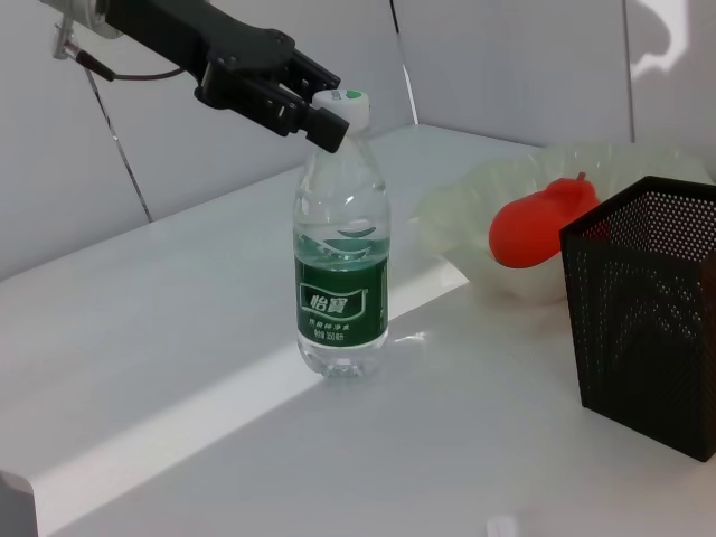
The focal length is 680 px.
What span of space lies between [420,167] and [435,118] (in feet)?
0.533

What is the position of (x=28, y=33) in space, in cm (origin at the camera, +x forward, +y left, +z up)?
(73.7, 36.3, 25.6)

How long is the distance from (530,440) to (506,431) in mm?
15

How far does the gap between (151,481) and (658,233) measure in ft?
1.056

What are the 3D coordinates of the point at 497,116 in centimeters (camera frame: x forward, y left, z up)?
(81.8, -15.8, 18.4)

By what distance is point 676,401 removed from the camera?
0.318 meters

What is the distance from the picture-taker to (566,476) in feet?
1.099

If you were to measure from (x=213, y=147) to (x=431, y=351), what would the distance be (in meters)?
0.522

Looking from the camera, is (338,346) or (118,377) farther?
(118,377)

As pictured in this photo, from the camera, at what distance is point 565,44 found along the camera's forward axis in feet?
2.208

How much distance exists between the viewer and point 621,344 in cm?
33.0

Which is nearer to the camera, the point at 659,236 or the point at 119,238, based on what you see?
the point at 659,236

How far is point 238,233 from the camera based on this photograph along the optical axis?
2.467 ft

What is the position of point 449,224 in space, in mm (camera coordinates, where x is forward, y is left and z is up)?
(565, -70, 38)

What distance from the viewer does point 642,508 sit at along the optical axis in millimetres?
308

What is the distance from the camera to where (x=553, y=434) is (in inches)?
14.27

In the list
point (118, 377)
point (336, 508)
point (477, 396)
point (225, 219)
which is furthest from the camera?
point (225, 219)

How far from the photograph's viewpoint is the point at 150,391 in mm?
498

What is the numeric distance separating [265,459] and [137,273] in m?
0.380

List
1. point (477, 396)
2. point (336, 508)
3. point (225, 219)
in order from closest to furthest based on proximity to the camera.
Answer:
point (336, 508) → point (477, 396) → point (225, 219)

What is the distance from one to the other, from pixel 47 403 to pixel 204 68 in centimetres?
29.7

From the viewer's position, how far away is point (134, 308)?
63.6 cm
